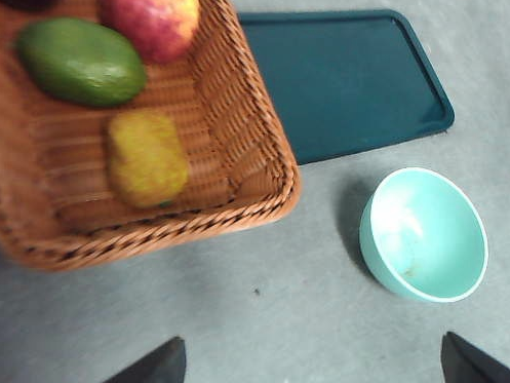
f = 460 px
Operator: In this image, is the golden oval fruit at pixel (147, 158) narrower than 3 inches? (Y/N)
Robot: Y
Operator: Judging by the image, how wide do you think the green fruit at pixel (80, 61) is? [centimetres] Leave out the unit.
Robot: 5.6
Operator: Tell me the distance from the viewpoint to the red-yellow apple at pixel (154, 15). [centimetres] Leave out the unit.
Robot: 33.4
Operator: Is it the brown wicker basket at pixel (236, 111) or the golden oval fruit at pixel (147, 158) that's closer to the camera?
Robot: golden oval fruit
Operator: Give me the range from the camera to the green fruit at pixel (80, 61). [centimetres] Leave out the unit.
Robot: 31.0
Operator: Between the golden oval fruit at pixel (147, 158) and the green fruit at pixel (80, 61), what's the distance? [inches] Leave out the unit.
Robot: 3.1
